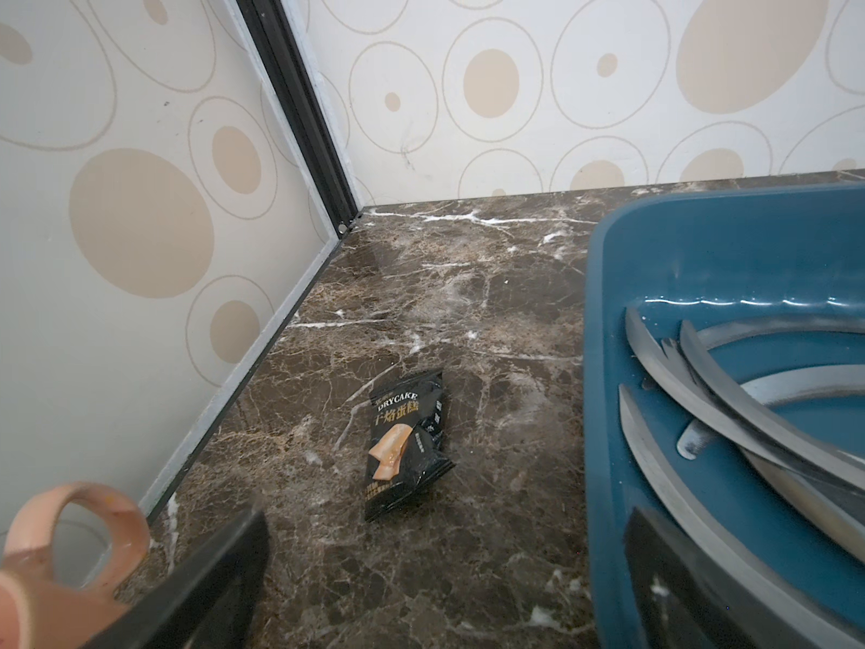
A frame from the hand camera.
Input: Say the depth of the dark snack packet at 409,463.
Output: 19 cm from the camera.
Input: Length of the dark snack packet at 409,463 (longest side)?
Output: around 7 cm
